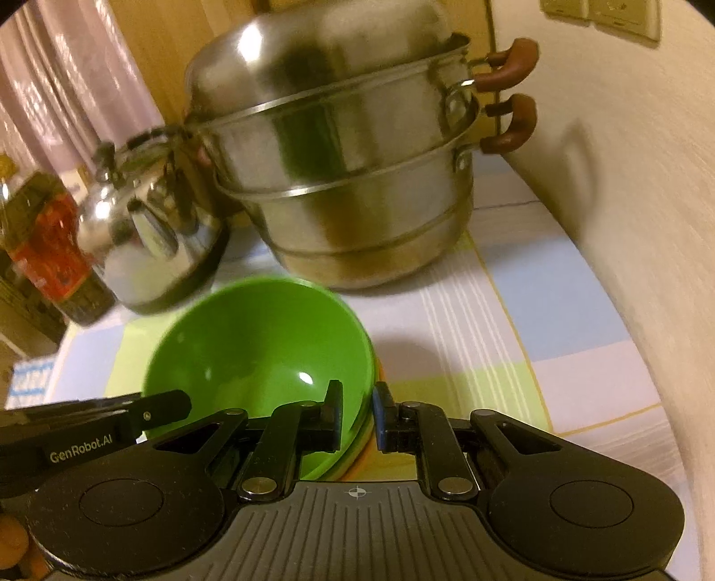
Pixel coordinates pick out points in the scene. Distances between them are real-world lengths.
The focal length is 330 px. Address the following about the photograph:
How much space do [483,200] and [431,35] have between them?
26.5 centimetres

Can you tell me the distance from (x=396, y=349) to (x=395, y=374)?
27 millimetres

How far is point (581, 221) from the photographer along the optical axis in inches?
12.54

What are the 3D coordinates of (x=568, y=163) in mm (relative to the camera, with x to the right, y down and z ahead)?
(250, -172, 308)

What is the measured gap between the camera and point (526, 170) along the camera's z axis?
0.422 m

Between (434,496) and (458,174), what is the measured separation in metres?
0.283

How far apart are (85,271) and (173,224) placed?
9.10 inches

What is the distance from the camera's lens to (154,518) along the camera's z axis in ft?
0.136

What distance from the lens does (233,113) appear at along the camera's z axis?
0.704 ft

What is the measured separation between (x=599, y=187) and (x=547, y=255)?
4.04 inches

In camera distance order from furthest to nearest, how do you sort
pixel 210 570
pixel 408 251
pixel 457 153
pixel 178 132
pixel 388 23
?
pixel 178 132
pixel 408 251
pixel 457 153
pixel 388 23
pixel 210 570

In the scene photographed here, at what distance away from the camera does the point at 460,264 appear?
1.167 ft

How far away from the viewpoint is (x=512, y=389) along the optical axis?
25.9 cm

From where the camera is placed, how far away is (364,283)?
334 millimetres

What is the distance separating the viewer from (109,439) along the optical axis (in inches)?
4.42

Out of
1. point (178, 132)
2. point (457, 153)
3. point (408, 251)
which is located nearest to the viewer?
point (457, 153)

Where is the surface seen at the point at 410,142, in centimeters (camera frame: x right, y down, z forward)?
(4.0, -12.5, 22.7)

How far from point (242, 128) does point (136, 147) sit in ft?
0.993

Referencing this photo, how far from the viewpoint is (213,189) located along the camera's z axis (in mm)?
475

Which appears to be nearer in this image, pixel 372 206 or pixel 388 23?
pixel 388 23

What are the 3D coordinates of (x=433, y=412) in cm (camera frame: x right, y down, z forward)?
(2.2, 3.0, 9.2)

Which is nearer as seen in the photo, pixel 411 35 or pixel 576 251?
pixel 411 35

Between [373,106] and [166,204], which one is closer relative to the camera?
[373,106]
